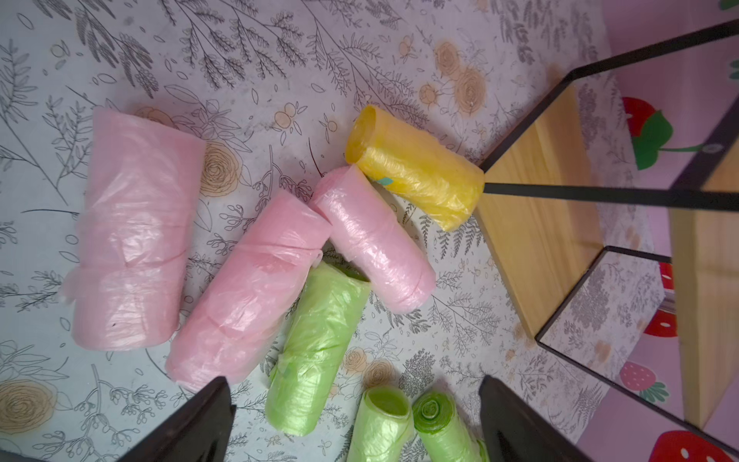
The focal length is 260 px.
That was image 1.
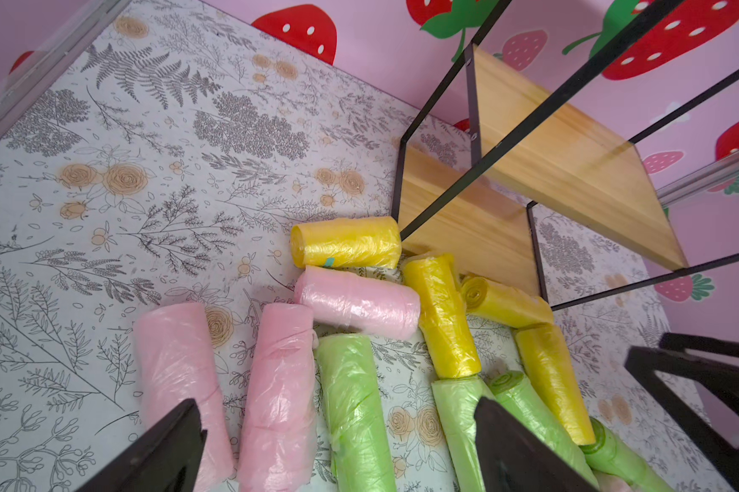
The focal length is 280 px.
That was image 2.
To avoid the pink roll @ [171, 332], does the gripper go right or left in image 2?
right
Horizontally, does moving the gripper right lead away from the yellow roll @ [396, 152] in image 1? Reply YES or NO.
NO
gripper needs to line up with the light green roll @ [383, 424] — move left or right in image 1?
right
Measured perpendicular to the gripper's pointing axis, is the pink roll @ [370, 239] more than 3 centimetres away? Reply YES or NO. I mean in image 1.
NO
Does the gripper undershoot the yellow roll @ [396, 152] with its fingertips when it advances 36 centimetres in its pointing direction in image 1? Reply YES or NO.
NO
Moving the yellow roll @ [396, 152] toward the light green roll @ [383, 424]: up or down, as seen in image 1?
down
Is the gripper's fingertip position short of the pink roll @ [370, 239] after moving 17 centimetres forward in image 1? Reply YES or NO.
NO
